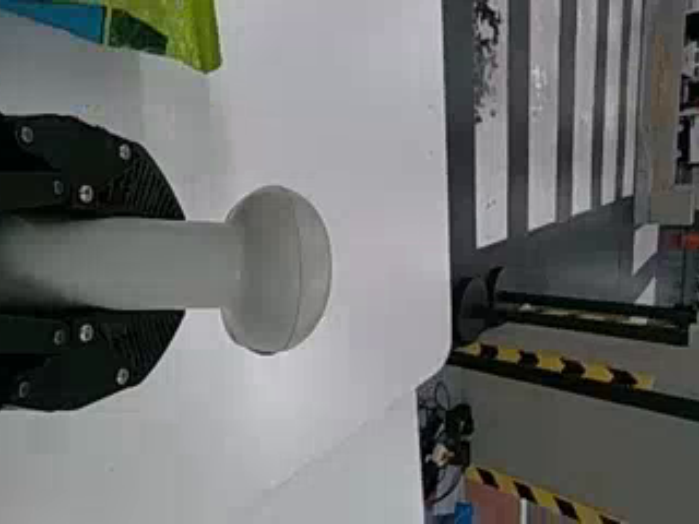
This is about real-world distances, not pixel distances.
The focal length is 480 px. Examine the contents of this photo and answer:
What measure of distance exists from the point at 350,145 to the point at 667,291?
33.650ft

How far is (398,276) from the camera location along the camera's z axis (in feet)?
1.69

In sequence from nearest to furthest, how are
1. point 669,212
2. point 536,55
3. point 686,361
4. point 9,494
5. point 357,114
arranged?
point 9,494, point 357,114, point 686,361, point 536,55, point 669,212

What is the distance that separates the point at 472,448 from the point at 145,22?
2545 millimetres

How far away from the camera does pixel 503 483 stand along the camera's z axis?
233.4 centimetres

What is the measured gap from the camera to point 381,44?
459 millimetres

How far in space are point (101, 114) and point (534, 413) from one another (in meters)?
2.33

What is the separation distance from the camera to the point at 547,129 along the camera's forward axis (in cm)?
310.0

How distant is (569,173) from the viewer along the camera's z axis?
353.8 centimetres

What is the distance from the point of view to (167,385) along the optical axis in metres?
0.31

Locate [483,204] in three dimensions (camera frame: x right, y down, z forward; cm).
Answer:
(68.3, -29.6, 244.8)

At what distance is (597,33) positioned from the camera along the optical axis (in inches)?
152.16

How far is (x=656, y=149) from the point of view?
5870 mm

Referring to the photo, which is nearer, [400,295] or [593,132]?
[400,295]

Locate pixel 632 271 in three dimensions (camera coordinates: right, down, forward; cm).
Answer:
(346.6, 12.0, 593.3)

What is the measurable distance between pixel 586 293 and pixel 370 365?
4.29 meters

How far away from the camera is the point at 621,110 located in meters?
4.73

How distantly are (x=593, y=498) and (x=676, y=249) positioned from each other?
9.05m

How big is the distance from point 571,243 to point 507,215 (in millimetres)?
1336

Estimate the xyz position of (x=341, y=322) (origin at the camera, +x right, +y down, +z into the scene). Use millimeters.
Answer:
(-8, 56, 447)

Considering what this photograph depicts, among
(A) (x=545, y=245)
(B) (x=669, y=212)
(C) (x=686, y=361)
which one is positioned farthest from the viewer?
(B) (x=669, y=212)

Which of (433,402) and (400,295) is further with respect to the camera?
(433,402)

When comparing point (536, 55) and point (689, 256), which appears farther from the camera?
point (689, 256)
